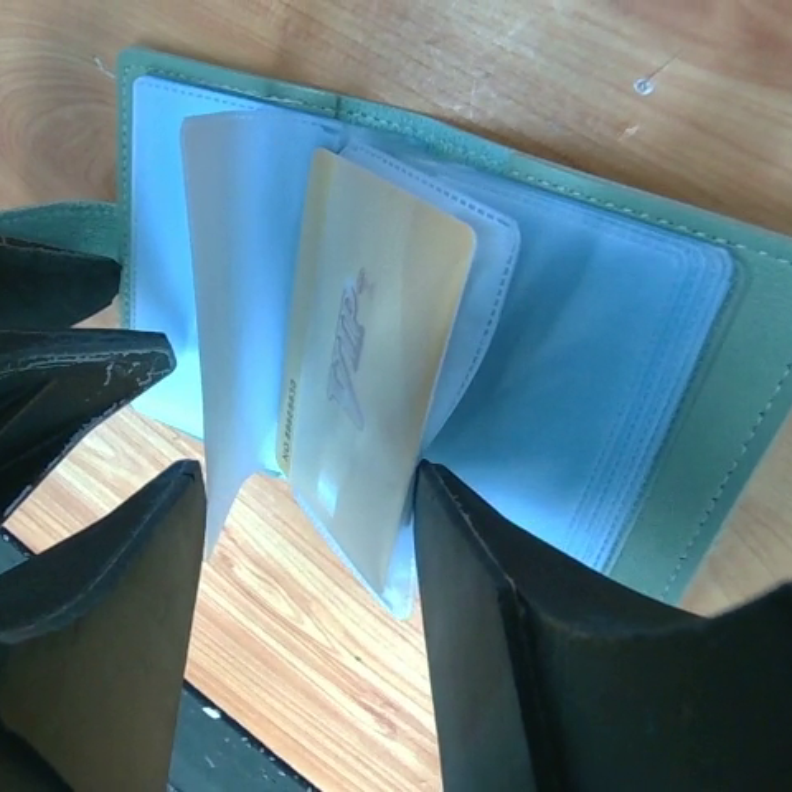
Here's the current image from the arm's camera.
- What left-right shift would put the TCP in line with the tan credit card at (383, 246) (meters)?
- right by 0.02 m
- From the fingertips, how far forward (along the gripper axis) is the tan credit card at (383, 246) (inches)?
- 1 in
